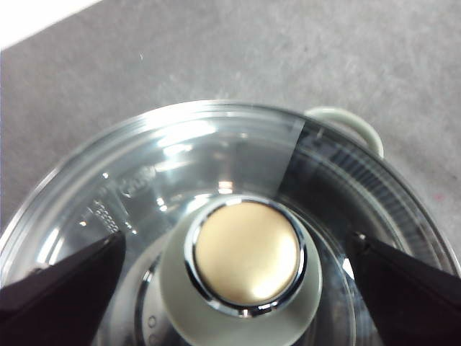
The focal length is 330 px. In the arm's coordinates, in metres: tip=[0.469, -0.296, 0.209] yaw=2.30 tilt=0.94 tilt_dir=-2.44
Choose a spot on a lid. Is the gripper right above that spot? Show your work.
Lid: at (217, 238)
Where the gripper would land: (235, 239)
Offset right in the picture: about -0.008 m
Offset up in the picture: about -0.001 m
Picture right, in the arm's axes = (cos(yaw), sin(yaw)) = (cos(2.30), sin(2.30)) = (-0.666, 0.746)
Picture up, in the arm's axes = (-sin(yaw), cos(yaw)) = (-0.746, -0.666)
Move = offset right * picture right + offset up * picture up = -0.008 * (-0.666, 0.746) + (-0.001) * (-0.746, -0.666) = (0.006, -0.005) m
Target = tip + move = (0.469, -0.296) + (0.006, -0.005) = (0.475, -0.301) m
Length of the move = sqrt(0.006^2 + (-0.005)^2) = 0.008 m
Lined up (within 0.02 m)? 0.008 < 0.02, so yes
